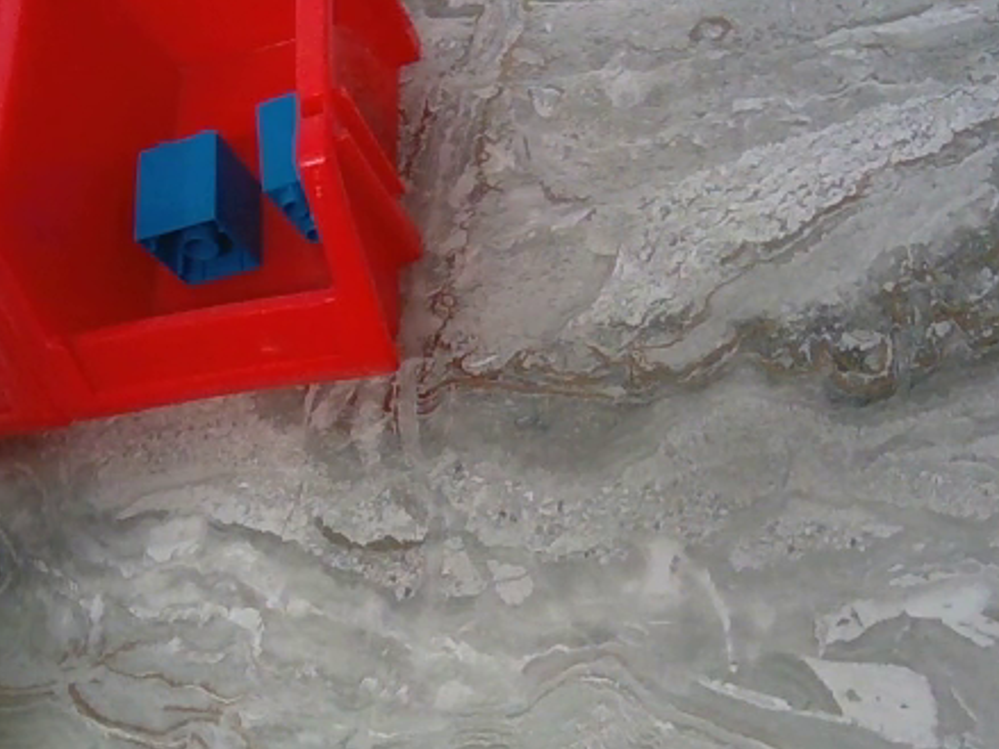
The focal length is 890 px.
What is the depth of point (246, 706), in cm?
28.5
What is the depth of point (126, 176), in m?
0.326
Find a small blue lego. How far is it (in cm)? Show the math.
Pixel: (201, 203)
Edge pixels: (197, 135), (197, 285)
Span in the image = 285 - 135 = 150 px
Physical span ≈ 5.2 cm
Distance from the camera = focal length * physical span / span in the image = 890 * 5.2 / 150 = 30.9 cm
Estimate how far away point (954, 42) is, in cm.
28.8
